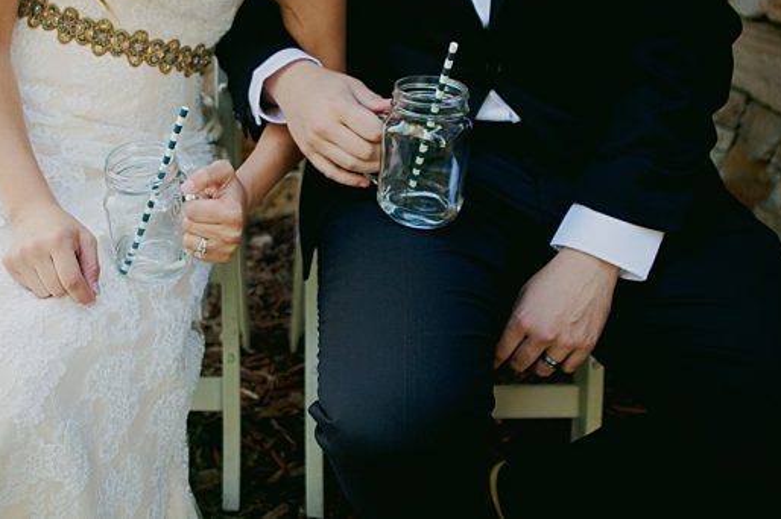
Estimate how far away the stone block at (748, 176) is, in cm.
278.6
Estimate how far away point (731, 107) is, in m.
2.854
